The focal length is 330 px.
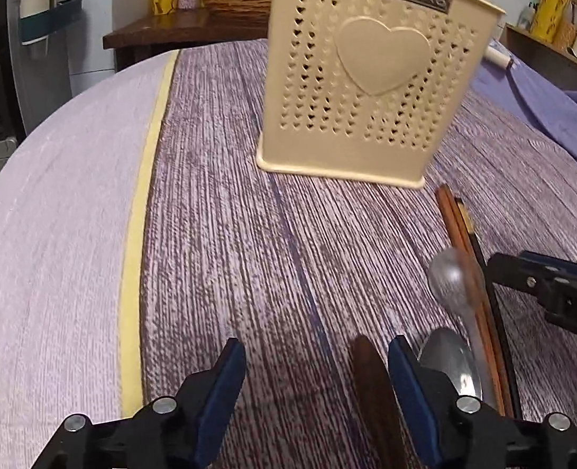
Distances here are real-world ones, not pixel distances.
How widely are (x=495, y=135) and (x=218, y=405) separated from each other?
45.0cm

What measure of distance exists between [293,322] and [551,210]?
0.30 meters

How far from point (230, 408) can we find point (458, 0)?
0.739 feet

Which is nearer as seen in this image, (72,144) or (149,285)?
(149,285)

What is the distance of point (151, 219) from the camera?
18.8 cm

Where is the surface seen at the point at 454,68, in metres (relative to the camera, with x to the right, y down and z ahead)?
(0.101, -0.107, 0.166)

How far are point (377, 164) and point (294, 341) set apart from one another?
146 mm

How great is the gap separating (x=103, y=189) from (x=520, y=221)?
0.34 meters

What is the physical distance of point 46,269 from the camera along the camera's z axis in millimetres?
154

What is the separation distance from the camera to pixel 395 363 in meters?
0.10

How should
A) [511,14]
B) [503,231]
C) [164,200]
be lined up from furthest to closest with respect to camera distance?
[511,14]
[503,231]
[164,200]

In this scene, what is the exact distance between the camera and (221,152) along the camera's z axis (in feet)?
0.80

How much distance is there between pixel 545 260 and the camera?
0.463 ft

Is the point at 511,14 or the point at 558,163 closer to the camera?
the point at 558,163

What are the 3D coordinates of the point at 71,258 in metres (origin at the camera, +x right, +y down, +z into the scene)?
(-0.130, 0.012, 0.161)

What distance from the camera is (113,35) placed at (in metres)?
0.61

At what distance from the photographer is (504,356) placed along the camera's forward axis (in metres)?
0.14

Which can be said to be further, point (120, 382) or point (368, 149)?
point (368, 149)

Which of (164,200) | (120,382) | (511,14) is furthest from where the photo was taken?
(511,14)

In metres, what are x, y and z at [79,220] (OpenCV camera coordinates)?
(-0.138, -0.012, 0.182)

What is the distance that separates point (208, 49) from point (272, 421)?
47.4 cm

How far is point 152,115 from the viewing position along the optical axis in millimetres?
280

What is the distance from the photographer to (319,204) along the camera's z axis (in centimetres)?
21.3
